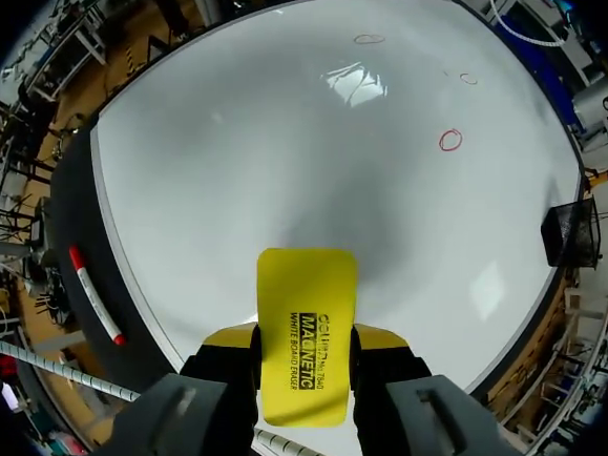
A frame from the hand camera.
Between the yellow eraser near x=307, y=289 and pixel x=424, y=144, the one that comes first in depth is the yellow eraser near x=307, y=289.
The straight-line distance between pixel x=279, y=187 and the yellow eraser near x=307, y=289 is 0.103 m.
Pixel x=478, y=280 sits 0.167 m from the camera.
By my estimate, pixel x=275, y=409 is 0.085 m from the camera.
From where the picture was taken, pixel x=440, y=275 is about 0.168 m away.
